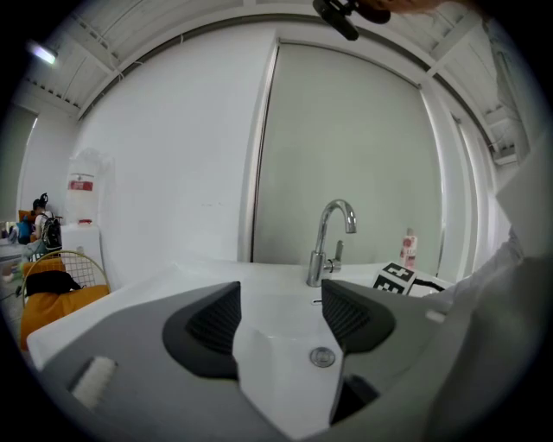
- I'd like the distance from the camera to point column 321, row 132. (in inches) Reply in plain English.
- In camera coordinates, point column 321, row 132 has a depth of 22.7 inches.
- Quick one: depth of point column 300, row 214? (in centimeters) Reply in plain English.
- Seen from the camera, point column 300, row 214 lies at a depth of 57.4 centimeters.
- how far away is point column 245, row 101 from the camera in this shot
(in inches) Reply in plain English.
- From where the picture was taken, point column 245, row 101 is about 16.5 inches away.
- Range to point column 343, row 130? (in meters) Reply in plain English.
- The z-distance from the camera to point column 343, row 130 is 0.579 meters.
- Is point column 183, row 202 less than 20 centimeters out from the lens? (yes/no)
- no
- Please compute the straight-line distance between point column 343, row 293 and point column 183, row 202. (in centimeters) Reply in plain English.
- From point column 343, row 293 to point column 183, row 202 it is 53.9 centimeters.
